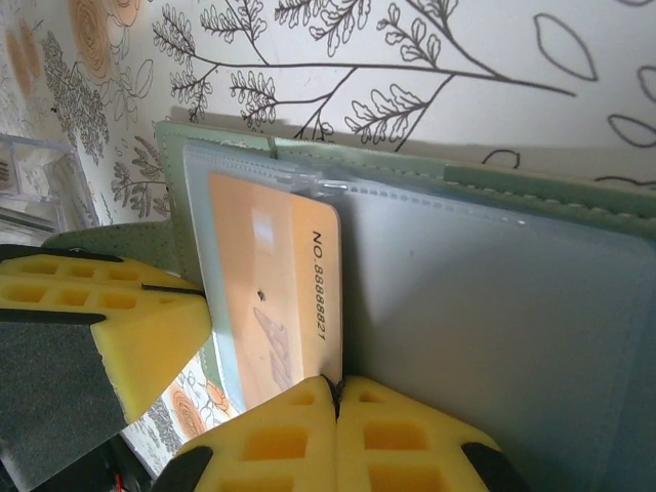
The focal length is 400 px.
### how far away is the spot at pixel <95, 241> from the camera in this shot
Approx. 14.7 centimetres

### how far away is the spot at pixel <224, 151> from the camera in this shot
Approx. 10.1 centimetres

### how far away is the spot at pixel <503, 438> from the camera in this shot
Approx. 6.7 centimetres

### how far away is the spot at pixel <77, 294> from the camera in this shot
Approx. 11.9 centimetres

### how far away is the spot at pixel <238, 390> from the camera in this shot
Approx. 14.0 centimetres

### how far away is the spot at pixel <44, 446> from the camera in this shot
Approx. 10.9 centimetres

